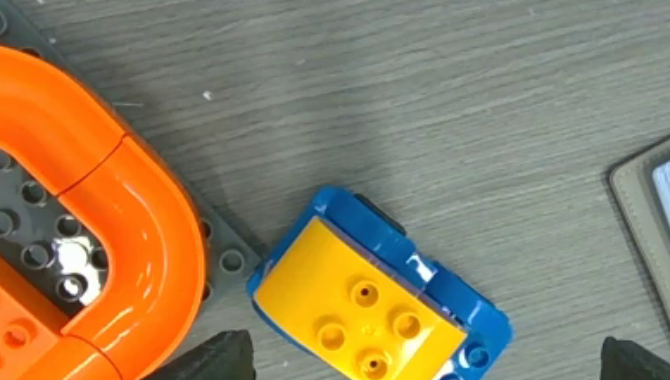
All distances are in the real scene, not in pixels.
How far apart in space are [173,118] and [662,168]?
0.192 metres

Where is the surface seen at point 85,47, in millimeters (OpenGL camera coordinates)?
(-88, 50, -286)

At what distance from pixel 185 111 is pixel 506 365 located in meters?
0.165

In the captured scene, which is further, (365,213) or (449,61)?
(449,61)

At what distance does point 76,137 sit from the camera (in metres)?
0.262

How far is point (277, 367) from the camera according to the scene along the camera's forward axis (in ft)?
0.990

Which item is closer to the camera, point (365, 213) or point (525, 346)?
point (365, 213)

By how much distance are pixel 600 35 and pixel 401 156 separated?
0.095 metres

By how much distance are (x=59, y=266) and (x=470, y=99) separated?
6.50 inches

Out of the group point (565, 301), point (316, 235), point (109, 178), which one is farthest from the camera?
point (565, 301)

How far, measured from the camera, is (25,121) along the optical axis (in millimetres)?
261

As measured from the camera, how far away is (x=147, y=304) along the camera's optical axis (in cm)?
26.8

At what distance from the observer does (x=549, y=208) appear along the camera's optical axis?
302 millimetres

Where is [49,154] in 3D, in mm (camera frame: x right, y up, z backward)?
(-93, 11, -262)

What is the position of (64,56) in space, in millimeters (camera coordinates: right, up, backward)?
(-95, 47, -286)

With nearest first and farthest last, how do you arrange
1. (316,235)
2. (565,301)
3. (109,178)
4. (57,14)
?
(316,235) → (109,178) → (57,14) → (565,301)

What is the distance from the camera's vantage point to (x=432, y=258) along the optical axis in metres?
0.301

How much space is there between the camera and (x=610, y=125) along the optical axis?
0.301 meters

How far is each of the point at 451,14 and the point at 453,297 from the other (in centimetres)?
11.0

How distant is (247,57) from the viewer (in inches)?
11.42

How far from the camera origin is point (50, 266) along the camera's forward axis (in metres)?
0.281

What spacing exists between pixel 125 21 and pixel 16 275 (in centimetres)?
9.8

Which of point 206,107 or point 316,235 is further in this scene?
point 206,107
